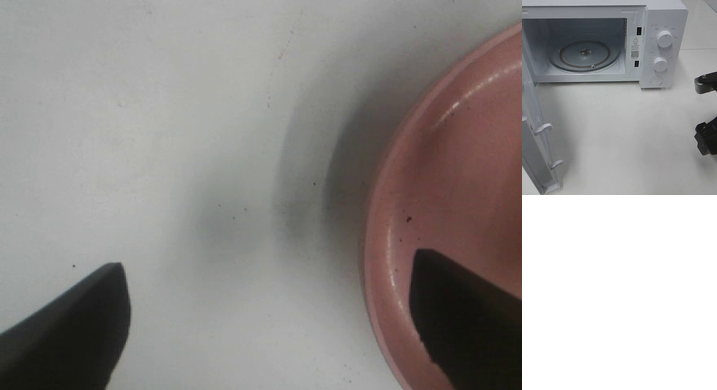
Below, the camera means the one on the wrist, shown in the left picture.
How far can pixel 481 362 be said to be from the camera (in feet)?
0.284

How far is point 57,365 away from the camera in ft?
0.293

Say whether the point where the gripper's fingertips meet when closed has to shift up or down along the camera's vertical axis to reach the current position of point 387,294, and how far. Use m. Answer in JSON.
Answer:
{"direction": "down", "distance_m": 0.023}

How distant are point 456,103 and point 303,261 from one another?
0.103 metres

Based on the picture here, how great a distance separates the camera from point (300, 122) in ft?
0.632

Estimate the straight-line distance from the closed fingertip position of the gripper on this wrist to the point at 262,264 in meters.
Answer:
0.083

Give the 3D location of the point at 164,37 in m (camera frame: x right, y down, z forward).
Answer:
(-0.043, -0.064, 0.182)

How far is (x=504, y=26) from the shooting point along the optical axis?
0.194 metres

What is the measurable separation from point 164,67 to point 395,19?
0.108 meters

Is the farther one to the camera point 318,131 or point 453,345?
point 318,131

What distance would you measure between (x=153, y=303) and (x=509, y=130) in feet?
0.616

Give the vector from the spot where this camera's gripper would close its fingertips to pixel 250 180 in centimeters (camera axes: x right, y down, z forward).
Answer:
(-0.6, -3.1, 7.5)

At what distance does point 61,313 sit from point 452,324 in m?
0.089

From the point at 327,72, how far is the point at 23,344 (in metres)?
0.159

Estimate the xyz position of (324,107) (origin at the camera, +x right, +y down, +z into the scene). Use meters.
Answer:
(0.030, -0.034, 0.193)

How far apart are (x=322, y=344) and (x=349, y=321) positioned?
1.9 centimetres

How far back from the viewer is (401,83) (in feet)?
0.636

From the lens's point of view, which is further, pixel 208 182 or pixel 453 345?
pixel 208 182

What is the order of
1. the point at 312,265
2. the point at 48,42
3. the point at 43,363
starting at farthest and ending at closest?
the point at 312,265, the point at 48,42, the point at 43,363

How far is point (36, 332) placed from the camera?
8.0 centimetres

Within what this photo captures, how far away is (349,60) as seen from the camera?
0.190m

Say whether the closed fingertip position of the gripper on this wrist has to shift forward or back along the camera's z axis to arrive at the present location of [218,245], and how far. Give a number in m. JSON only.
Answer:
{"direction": "forward", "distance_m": 0.079}

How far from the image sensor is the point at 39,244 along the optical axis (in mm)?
193

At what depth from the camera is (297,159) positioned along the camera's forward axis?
0.641ft

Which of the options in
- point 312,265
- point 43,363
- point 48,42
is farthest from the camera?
point 312,265

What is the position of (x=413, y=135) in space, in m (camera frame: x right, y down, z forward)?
(0.068, -0.020, 0.185)

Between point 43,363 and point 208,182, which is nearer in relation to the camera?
point 43,363
